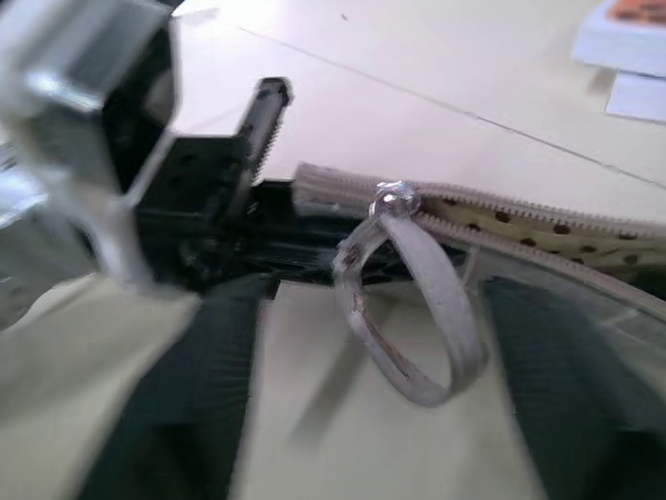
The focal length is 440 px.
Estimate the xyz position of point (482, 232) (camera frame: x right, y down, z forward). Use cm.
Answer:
(4.3, -0.5, 12.6)

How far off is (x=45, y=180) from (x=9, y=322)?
0.400 feet

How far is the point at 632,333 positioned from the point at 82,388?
0.23 metres

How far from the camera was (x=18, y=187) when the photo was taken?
0.16 metres

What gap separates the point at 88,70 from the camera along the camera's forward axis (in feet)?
0.31

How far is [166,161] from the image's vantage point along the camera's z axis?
14.9 centimetres

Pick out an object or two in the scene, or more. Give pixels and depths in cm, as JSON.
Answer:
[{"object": "zipper teeth", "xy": [538, 211], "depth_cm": 12.3}]

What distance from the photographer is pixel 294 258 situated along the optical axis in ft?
0.51

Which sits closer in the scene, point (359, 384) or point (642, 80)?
point (359, 384)

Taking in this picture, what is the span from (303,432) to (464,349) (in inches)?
4.20

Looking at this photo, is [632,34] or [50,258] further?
[632,34]

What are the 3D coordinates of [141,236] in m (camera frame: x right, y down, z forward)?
(-0.062, -0.004, 0.140)

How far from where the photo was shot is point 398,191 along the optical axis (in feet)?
0.38

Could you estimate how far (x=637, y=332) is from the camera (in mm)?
135

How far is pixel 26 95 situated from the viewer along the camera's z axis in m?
0.09

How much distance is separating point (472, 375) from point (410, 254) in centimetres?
3.0

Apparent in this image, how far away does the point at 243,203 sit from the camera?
0.503 feet

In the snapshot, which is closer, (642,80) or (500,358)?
(500,358)
